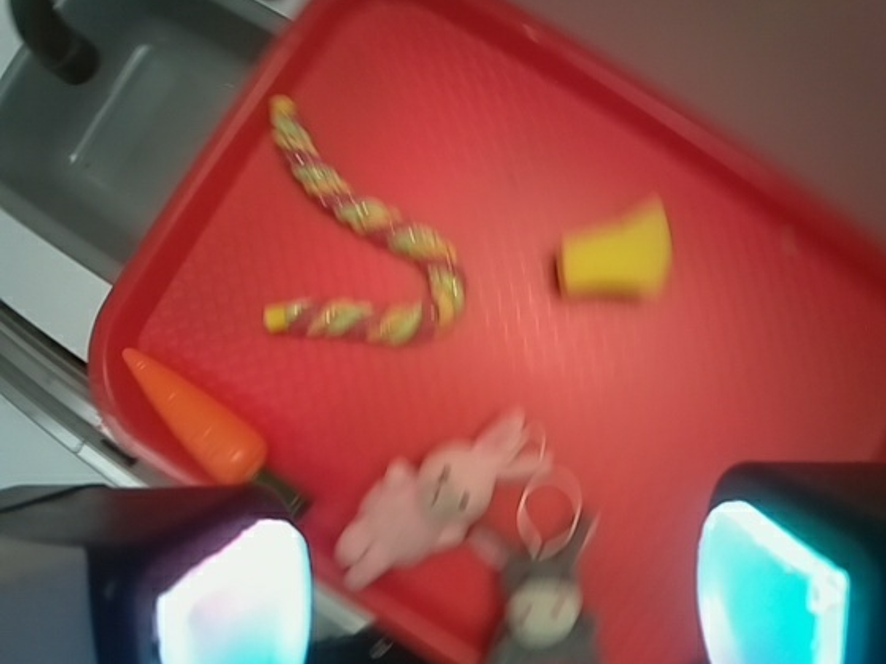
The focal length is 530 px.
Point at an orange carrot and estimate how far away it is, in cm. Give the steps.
Location: (227, 447)
Endpoints: (171, 431), (208, 394)
Size in the image = √((208 - 171)² + (431 - 394)²) = 52 px
True size ≈ 2.5 cm
Distance = focal length · true size / size in the image = 530 · 2.5 / 52 = 25.5 cm
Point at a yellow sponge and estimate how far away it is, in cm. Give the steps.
Location: (622, 259)
Endpoints: (561, 247), (671, 247)
Size in the image = 671 - 561 = 110 px
True size ≈ 5.3 cm
Distance = focal length · true size / size in the image = 530 · 5.3 / 110 = 25.5 cm
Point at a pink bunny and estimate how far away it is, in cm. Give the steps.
Location: (420, 512)
Endpoints: (337, 542), (531, 455)
Size in the image = √((531 - 337)² + (542 - 455)²) = 213 px
True size ≈ 10.1 cm
Distance = focal length · true size / size in the image = 530 · 10.1 / 213 = 25.1 cm
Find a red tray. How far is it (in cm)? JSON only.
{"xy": [794, 341], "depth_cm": 27.8}
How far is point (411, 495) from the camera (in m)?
0.24
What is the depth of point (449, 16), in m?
0.28
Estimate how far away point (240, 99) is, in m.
0.27
